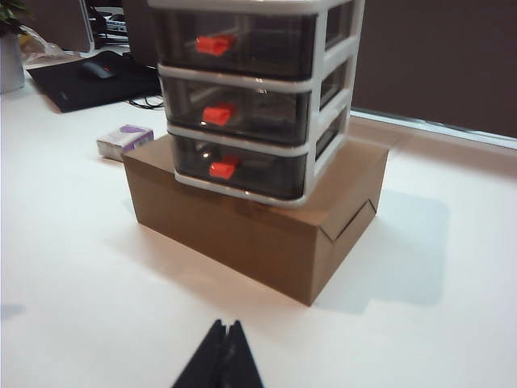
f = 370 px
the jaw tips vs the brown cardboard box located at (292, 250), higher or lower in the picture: lower
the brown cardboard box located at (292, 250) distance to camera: 12 inches
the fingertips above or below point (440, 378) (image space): above
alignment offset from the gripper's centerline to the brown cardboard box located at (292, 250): right by 1 inch / down by 5 inches
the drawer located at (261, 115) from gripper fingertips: 8 inches
